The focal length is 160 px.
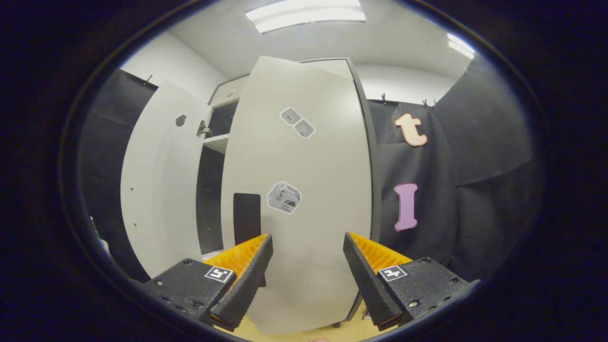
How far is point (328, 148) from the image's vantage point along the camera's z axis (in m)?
0.266

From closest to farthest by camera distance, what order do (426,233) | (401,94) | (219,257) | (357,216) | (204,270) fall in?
1. (204,270)
2. (219,257)
3. (357,216)
4. (426,233)
5. (401,94)

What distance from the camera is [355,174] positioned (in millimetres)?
266

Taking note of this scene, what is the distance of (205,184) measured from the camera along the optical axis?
1.413 feet

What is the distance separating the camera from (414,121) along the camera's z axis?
767 millimetres

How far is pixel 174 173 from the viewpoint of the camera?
0.993 feet

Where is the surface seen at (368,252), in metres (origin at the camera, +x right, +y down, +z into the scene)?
(0.053, 0.073, 0.103)

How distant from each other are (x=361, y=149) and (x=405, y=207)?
2.113 ft

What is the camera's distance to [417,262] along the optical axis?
2.52 inches

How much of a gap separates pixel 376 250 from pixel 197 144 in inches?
20.37

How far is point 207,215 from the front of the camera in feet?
1.397

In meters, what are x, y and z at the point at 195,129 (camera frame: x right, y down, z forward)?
(-0.341, -0.158, 0.368)

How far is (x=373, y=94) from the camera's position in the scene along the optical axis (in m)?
0.929

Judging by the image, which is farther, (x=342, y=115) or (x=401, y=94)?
(x=401, y=94)

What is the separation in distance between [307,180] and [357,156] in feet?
0.359

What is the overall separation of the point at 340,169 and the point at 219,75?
223.6 centimetres

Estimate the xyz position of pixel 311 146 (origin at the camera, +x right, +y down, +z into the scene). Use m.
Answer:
(0.012, -0.056, 0.260)

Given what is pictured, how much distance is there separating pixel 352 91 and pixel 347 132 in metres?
0.141

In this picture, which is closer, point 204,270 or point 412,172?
point 204,270

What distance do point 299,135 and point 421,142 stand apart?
872mm

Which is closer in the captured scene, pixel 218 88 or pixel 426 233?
pixel 218 88

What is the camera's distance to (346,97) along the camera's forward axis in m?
0.296

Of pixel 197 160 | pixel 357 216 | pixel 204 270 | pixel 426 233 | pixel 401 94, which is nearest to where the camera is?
pixel 204 270
